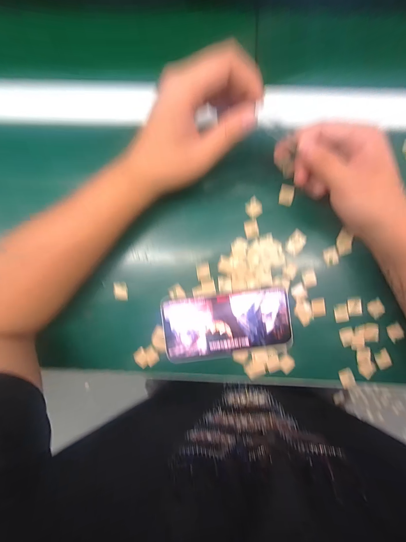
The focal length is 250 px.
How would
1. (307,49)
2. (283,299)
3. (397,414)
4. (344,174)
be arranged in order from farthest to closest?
(397,414) > (307,49) > (283,299) > (344,174)

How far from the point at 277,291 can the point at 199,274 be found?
92 mm

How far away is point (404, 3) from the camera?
1.059ft

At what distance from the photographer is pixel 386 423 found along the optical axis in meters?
1.007

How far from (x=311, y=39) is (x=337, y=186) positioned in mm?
364

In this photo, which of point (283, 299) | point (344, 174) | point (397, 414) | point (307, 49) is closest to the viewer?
point (344, 174)

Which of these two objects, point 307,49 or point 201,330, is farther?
point 307,49

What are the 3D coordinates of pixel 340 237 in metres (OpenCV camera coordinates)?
(0.161, -0.039, 0.288)

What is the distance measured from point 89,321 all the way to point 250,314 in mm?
190

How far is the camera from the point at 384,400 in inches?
40.13

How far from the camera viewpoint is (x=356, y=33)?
0.367 meters

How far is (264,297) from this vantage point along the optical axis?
282 mm

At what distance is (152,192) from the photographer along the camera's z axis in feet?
0.773

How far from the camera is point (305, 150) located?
0.723ft

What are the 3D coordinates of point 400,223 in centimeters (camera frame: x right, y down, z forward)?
(17.3, -4.2, 21.8)

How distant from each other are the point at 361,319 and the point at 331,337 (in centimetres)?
4.0

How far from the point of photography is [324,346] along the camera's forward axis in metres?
0.290

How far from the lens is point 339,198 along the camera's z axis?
226mm

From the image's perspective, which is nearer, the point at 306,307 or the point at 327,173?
the point at 327,173

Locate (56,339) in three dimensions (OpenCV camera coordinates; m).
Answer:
(-0.160, 0.075, 0.270)

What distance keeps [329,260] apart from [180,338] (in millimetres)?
195

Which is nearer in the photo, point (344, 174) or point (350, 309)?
point (344, 174)

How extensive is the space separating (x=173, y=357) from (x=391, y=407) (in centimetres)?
118.2
